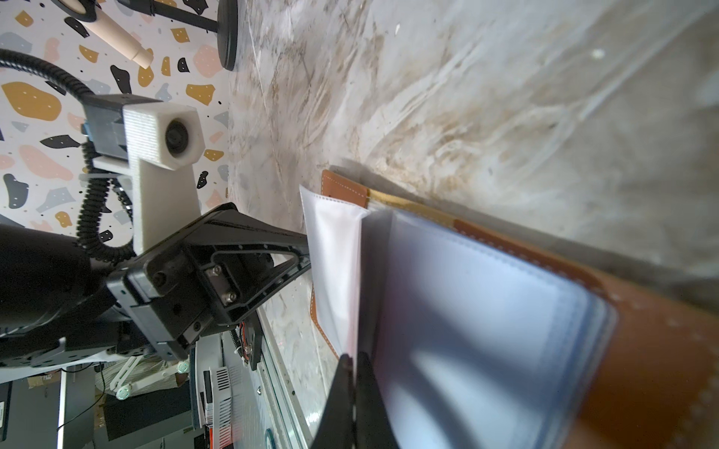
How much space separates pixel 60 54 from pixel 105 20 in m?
0.151

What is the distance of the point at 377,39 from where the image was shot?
0.120m

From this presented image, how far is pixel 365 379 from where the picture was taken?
7.8 centimetres

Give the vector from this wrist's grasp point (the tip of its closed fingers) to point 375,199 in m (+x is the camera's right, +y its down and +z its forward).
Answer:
(0.009, -0.061, 0.019)

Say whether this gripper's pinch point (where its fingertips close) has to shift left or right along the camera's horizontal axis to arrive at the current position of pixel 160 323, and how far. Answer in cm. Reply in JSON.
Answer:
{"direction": "left", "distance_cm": 11.1}

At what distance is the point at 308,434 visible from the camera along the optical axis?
0.213m

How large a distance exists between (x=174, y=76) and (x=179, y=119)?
506 millimetres

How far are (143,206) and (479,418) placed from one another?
18.7 cm

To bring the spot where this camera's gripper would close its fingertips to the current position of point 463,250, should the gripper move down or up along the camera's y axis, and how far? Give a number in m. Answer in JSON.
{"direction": "up", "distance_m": 0.043}

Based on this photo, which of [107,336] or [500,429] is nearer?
[500,429]

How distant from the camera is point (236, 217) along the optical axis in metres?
0.180

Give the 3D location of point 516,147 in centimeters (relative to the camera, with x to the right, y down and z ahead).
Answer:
(4.6, -2.0, 7.1)

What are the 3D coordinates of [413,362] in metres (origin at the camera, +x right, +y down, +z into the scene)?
(0.023, 0.051, 0.098)

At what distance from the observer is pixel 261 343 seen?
1.109 ft

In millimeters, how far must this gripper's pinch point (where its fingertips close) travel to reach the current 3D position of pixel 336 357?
77

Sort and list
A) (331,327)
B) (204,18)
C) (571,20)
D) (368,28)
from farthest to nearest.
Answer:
(204,18), (331,327), (368,28), (571,20)

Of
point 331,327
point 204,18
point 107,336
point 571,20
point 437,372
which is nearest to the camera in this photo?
point 571,20

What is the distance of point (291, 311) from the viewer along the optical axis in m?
0.237

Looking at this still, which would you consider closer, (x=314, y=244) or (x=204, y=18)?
(x=314, y=244)

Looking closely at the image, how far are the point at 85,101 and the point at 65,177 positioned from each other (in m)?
0.546

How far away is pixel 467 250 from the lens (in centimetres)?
7.7

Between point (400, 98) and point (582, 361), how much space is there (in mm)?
99

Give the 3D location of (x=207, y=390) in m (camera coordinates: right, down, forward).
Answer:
(-0.352, 0.376, 0.604)

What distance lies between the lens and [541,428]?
61mm

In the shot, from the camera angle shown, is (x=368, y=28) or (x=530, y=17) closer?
(x=530, y=17)

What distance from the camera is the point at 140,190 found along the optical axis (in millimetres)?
143
